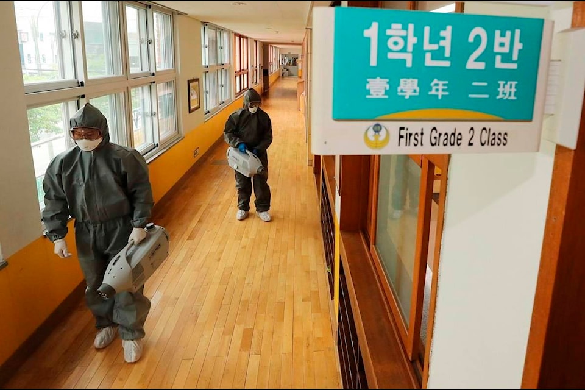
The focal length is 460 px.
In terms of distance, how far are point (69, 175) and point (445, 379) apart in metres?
1.82

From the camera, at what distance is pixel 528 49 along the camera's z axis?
0.78 m

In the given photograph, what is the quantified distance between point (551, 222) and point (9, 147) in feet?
7.53

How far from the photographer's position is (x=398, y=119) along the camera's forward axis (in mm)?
782

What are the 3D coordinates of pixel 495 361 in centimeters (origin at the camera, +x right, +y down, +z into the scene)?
(40, 33, 92)

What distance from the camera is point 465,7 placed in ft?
3.27

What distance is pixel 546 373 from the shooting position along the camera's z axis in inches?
31.6

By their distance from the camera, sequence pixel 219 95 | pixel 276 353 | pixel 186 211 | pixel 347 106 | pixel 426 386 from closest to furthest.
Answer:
1. pixel 347 106
2. pixel 426 386
3. pixel 276 353
4. pixel 186 211
5. pixel 219 95

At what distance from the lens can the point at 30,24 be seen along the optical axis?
2.44m

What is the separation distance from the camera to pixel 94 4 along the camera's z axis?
3424 mm

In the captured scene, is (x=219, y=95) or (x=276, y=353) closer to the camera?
(x=276, y=353)

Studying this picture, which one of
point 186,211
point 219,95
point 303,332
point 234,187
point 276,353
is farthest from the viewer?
point 219,95

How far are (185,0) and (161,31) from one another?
4993 millimetres

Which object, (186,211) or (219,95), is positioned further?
(219,95)

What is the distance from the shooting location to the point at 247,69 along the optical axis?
13.4 metres

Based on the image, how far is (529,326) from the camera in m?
0.83

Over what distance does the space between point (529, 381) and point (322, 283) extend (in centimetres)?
244

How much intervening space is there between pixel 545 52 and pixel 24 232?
7.88ft

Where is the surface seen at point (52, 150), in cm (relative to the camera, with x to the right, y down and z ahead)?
(-144, -27, 279)

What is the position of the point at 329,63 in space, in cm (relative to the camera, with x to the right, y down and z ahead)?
(6, -21, 72)

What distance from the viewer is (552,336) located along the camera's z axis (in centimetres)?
79

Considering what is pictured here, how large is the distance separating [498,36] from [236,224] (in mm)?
3813

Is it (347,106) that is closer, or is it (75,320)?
(347,106)
